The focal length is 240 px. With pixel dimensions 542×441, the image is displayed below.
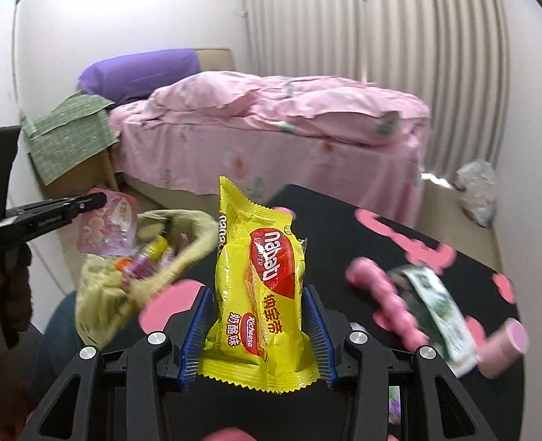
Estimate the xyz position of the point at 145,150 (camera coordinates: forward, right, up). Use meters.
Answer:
(1.156, -0.677, 0.389)

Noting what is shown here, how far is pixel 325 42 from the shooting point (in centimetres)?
187.4

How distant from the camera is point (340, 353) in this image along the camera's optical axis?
0.071m

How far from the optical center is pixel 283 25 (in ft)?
6.515

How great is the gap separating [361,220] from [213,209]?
69.1 cm

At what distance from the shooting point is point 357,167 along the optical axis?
529 mm

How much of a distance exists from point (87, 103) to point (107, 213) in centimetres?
153.9

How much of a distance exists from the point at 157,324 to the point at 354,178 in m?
0.501

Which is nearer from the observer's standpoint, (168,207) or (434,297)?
(434,297)

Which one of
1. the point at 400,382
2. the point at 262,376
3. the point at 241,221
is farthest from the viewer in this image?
the point at 241,221

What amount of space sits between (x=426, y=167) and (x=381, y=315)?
7.128 ft

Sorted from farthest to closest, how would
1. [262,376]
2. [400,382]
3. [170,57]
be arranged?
[170,57], [262,376], [400,382]

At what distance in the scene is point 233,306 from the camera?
0.105 m

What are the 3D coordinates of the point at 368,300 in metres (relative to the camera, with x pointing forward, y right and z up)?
(0.269, 0.122, -0.097)

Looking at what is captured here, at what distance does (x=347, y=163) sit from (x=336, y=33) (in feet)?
6.983

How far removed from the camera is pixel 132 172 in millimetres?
1404

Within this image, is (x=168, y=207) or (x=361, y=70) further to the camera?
(x=361, y=70)

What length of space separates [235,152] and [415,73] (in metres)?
1.913

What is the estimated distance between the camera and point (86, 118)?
3.736ft

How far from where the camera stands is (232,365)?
0.092 metres

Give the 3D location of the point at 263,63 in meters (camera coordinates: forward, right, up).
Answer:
(2.400, -0.065, 1.841)

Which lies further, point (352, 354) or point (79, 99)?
point (79, 99)

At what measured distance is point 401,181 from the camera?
52.5 cm
